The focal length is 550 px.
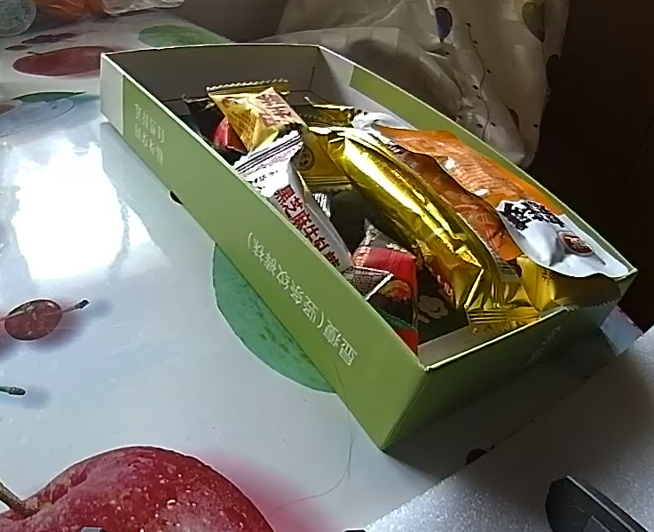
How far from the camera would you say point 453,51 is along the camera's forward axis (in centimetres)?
61.8

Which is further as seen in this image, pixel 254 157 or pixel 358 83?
pixel 358 83

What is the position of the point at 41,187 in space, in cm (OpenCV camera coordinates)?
(-12.3, -4.0, 21.8)

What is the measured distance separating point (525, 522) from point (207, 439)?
0.312ft

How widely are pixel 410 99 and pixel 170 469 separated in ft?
0.799

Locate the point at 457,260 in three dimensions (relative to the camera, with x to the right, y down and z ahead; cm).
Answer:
(4.4, -0.3, 18.2)

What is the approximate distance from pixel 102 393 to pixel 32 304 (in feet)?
0.152

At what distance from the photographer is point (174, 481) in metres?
0.127

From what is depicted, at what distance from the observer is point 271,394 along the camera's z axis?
158 mm

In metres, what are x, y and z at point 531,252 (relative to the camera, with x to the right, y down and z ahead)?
(0.072, -0.008, 0.184)

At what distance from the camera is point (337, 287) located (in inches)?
5.98

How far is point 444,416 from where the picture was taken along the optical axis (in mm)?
167

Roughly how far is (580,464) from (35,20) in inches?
21.55

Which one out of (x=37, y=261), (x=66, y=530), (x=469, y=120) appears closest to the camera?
(x=66, y=530)

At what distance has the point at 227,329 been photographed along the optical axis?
0.174 m

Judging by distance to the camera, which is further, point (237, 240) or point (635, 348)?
point (635, 348)

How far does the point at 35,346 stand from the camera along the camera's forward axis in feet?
0.488

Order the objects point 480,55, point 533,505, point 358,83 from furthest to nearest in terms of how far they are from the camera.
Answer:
1. point 480,55
2. point 358,83
3. point 533,505

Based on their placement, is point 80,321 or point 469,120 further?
point 469,120

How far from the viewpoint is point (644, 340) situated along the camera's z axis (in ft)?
0.734

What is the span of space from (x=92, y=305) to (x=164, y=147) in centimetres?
8.6

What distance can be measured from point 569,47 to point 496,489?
83.8 cm

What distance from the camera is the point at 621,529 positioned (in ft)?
0.374
